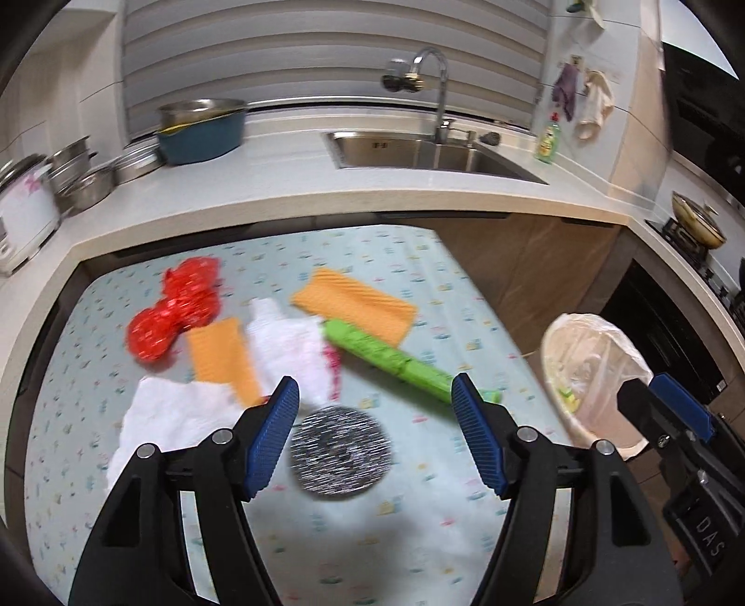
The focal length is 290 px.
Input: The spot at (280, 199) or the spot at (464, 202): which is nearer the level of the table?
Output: spot at (464, 202)
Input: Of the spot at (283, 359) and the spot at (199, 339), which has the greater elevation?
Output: spot at (283, 359)
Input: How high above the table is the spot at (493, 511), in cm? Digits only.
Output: 0
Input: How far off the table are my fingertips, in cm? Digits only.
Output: 12
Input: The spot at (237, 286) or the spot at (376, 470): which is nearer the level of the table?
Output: spot at (237, 286)
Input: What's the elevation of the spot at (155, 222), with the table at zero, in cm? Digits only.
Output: 6
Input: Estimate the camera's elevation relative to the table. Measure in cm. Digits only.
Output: 24
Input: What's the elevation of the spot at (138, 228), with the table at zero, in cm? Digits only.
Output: 6
